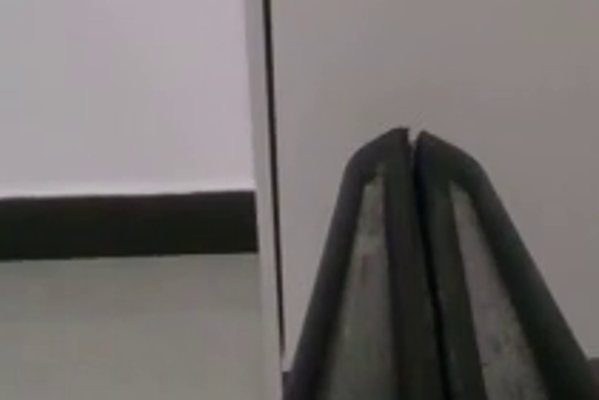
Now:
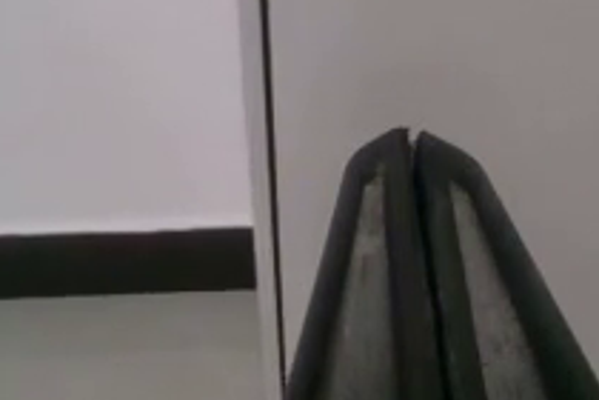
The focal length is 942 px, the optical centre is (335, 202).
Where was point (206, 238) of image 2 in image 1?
[208, 202]
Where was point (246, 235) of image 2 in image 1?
[248, 199]
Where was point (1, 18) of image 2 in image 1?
out of view
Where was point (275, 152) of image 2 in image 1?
[270, 90]
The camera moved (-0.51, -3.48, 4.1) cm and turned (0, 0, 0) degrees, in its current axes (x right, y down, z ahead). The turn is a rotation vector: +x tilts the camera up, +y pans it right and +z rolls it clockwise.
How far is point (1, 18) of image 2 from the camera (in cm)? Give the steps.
In image 1: out of view, so can't triangulate
Estimated depth ≈ 71.9 cm
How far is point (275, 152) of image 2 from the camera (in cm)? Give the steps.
In image 1: (270, 90)
Lens distortion: small
Without the rotation = (270, 90) rotated by (0, 0, 0) degrees = (270, 90)
Parallax in y = 90 − 152 = -62 px
Pixels from centre = 90 − 202 = -112 px
Depth = (focal length × move down − pixels from centre × move ahead) / parallax = (942 × (-3.48) − (-112) × 4.1) / (-62) = (-3278.16 − (-459.2)) / (-62) = -2818.96 / (-62) = 45.5 cm
